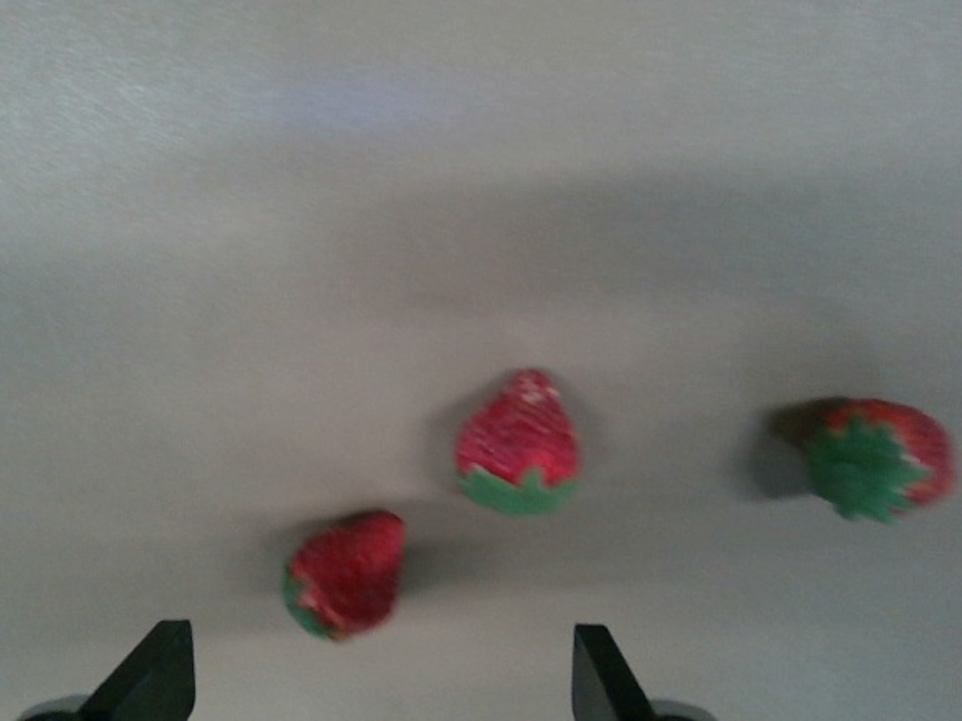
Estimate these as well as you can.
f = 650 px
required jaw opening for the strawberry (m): 0.032
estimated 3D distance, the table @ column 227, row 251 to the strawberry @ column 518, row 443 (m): 0.087
